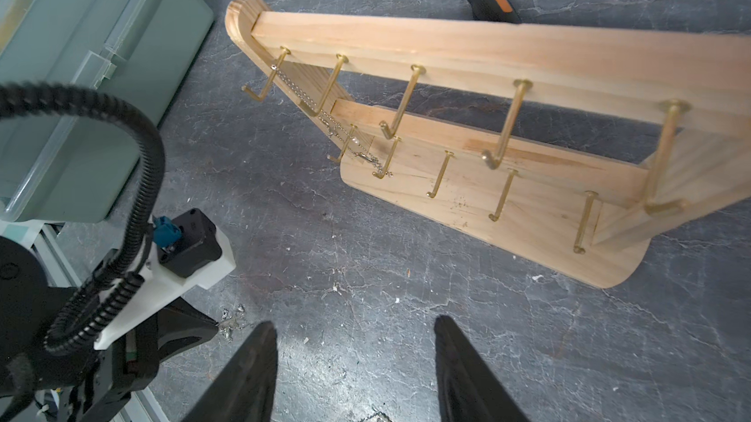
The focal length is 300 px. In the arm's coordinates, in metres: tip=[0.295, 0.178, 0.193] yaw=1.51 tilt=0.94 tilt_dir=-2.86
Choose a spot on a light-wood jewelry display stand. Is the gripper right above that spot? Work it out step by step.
Light-wood jewelry display stand: at (574, 209)
Where the gripper would land: (445, 325)
Offset right in the picture ≈ 0.106 m
Offset up in the picture ≈ 0.079 m
Picture right, in the arm's axes = (cos(yaw), sin(yaw)) = (cos(1.51), sin(1.51)) = (0.061, 0.998)
Picture up, in the arm's axes = (-sin(yaw), cos(yaw)) = (-0.998, 0.061)
Move = offset right × picture right + offset up × picture up = 0.106 × (0.061, 0.998) + 0.079 × (-0.998, 0.061) = (-0.072, 0.111) m
New position = tip + move = (0.295, 0.178) + (-0.072, 0.111) = (0.223, 0.289) m
Length of the move = √((-0.072)² + 0.111²) = 0.132 m
Lined up (within 0.02 m)? 0.132 ≥ 0.02, so no
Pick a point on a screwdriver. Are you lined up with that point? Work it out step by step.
Screwdriver: at (491, 7)
Where the gripper would land: (445, 325)
Offset right in the picture ≈ 0.076 m
Offset up in the picture ≈ 0.260 m
Picture right, in the arm's axes = (cos(yaw), sin(yaw)) = (cos(1.51), sin(1.51)) = (0.061, 0.998)
Picture up, in the arm's axes = (-sin(yaw), cos(yaw)) = (-0.998, 0.061)
Move = offset right × picture right + offset up × picture up = 0.076 × (0.061, 0.998) + 0.260 × (-0.998, 0.061) = (-0.255, 0.092) m
New position = tip + move = (0.295, 0.178) + (-0.255, 0.092) = (0.040, 0.270) m
Length of the move = √((-0.255)² + 0.092²) = 0.271 m
Lined up (within 0.02 m)? 0.271 ≥ 0.02, so no
